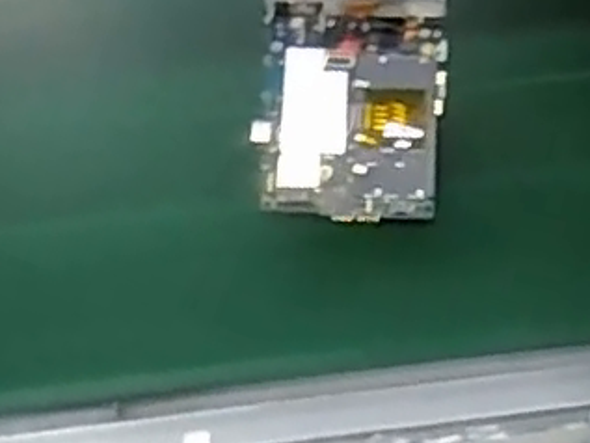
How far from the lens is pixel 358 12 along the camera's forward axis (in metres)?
0.44

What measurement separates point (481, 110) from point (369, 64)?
80mm

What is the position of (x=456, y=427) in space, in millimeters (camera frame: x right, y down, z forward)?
(59, 75, 398)

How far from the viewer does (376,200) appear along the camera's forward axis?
428 millimetres

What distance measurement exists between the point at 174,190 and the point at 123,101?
7.2cm

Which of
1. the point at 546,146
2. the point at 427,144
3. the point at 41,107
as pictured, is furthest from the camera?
the point at 41,107

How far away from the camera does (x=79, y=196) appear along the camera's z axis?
0.75 meters

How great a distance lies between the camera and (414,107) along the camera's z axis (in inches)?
16.89

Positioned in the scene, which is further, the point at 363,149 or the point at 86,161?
the point at 86,161

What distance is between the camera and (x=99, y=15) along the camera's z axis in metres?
0.74

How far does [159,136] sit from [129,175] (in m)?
0.04

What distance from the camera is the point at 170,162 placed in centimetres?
78.3

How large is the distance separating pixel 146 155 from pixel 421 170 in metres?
0.38

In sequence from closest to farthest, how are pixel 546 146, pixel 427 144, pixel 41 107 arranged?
pixel 427 144
pixel 546 146
pixel 41 107

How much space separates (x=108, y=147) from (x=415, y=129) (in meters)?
0.38

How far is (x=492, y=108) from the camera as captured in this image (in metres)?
0.49

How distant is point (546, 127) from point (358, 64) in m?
0.10

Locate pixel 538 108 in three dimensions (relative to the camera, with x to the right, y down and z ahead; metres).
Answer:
(0.110, -0.051, 0.489)

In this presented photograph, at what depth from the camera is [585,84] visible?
493 millimetres

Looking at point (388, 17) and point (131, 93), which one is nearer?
point (388, 17)

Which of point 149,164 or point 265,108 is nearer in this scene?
point 265,108

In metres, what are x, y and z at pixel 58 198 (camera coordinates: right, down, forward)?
(-0.159, -0.016, 0.747)

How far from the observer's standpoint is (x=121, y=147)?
2.504ft
